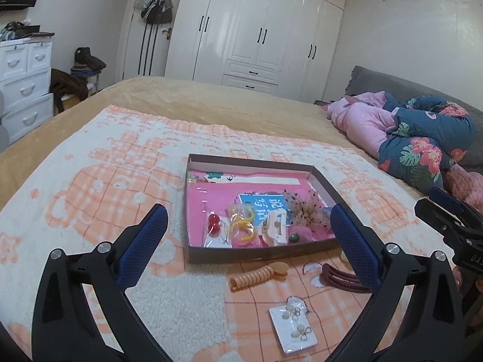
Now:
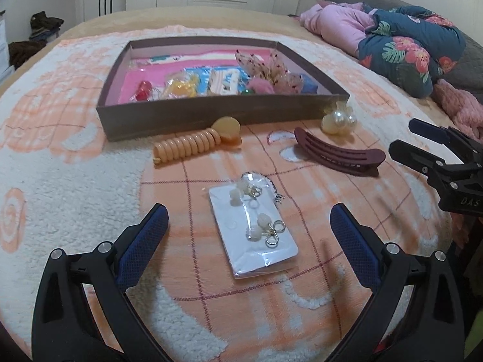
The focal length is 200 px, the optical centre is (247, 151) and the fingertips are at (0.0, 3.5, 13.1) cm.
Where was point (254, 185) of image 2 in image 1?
[295, 307]
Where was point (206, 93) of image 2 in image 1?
[263, 234]
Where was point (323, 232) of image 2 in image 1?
[331, 331]
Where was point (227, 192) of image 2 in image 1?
[280, 311]
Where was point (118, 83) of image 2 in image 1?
[187, 206]
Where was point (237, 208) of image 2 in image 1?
[286, 320]
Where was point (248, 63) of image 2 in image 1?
[292, 202]
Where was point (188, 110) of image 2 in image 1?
[254, 253]
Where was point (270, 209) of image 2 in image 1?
[304, 321]
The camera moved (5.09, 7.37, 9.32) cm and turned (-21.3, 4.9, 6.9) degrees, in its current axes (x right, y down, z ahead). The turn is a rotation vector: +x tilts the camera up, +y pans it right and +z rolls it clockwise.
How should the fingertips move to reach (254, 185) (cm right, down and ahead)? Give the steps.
Same point in image 1: (295, 307)
Lens distortion: too large to triangulate
Estimated depth ≈ 14.1 cm
Right of the camera = (x - centre x) × depth / focal length = (254 - 247) × 14.1 / 200 = 0.5 cm
Down from the camera = (y - centre y) × depth / focal length = (185 - 151) × 14.1 / 200 = 2.4 cm
Offset = (right, down, depth) - fingertips = (0.5, 2.4, 14.1) - (0.0, 3.5, 13.1) = (0.5, -1.1, 1.0) cm
Between the fingers? maybe
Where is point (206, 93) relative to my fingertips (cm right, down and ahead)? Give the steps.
Same point in image 1: (263, 234)
Lens distortion: too large to triangulate
Estimated depth ≈ 21.7 cm
Right of the camera ≈ -4.7 cm
Down from the camera ≈ -6.6 cm
Offset = (right, down, depth) - fingertips = (-4.7, -6.6, 21.7) - (0.0, 3.5, 13.1) = (-4.7, -10.1, 8.6) cm
Between the fingers? no
